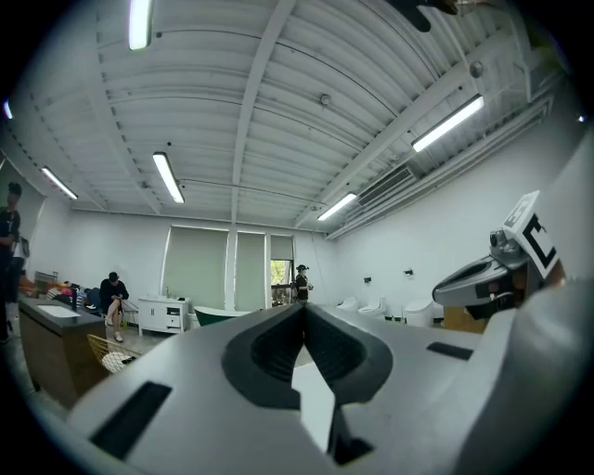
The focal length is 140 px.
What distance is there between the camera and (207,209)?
9.760 feet

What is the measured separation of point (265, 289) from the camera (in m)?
3.359

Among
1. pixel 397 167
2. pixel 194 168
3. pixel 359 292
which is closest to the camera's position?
pixel 194 168

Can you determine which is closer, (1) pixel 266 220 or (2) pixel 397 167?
(2) pixel 397 167

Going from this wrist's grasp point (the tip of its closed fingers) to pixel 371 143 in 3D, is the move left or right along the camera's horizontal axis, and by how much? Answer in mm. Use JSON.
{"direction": "right", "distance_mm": 999}

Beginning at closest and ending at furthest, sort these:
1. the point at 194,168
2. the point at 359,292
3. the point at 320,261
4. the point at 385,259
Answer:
the point at 194,168, the point at 385,259, the point at 359,292, the point at 320,261

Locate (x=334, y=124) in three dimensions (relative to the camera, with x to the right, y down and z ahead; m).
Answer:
(0.428, -1.383, 1.446)

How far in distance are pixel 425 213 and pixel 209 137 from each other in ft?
12.622

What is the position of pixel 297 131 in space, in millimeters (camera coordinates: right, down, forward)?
(-33, -1316, 1519)

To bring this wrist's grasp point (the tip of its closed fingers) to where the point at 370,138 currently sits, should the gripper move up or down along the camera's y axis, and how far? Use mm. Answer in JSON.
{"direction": "up", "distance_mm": 1415}

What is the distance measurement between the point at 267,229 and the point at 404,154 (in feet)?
11.620

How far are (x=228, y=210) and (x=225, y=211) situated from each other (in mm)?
85

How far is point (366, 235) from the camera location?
355.9 centimetres

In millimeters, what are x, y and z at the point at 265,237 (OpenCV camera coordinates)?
(-942, 28, 3802)

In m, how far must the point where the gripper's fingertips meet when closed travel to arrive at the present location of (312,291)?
3.960

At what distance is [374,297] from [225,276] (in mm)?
3520

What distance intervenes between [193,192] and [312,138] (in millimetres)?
2425

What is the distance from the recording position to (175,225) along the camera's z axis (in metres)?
2.833

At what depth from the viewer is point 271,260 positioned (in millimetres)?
3760

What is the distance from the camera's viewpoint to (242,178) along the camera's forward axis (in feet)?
7.248

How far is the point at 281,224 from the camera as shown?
149.00 inches

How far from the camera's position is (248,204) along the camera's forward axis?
118.12 inches

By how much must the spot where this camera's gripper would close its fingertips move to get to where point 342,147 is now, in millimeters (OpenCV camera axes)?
(611, -1328, 1675)

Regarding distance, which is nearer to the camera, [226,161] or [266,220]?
[226,161]

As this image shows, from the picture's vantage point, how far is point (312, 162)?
6.688 feet

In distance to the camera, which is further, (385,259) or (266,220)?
(266,220)

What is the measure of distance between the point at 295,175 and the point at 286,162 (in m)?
0.333
